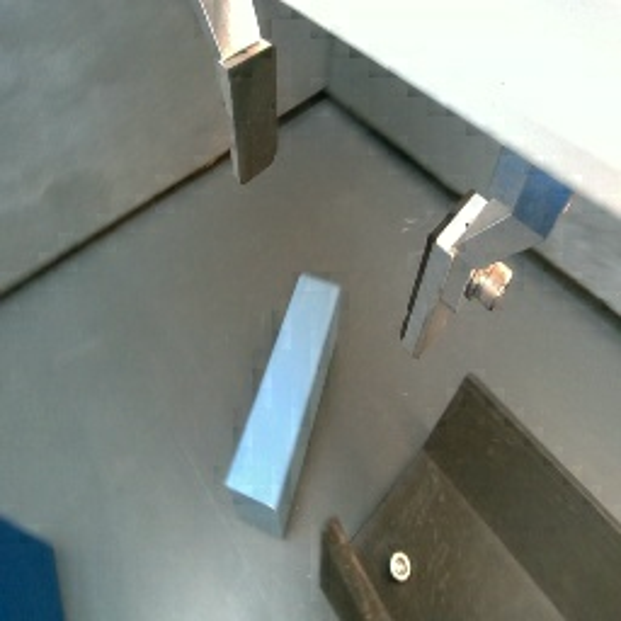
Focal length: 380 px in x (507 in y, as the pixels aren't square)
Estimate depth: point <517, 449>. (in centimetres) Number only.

17.9

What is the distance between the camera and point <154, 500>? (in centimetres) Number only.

20.5

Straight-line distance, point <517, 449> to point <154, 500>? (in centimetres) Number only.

18.7

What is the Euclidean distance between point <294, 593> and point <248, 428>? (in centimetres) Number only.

6.5

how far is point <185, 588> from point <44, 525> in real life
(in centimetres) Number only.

8.3

